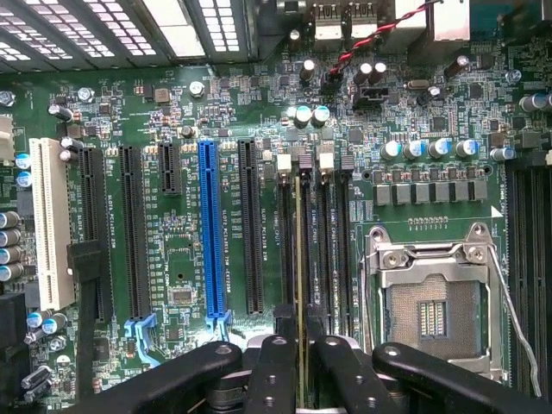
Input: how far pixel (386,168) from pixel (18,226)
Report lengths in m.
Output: around 0.200 m
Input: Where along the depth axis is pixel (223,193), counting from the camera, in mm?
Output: around 182 mm
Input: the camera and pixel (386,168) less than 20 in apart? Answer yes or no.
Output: yes
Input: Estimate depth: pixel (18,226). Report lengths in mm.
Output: around 180 mm
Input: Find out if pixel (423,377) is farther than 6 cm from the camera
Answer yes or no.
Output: yes
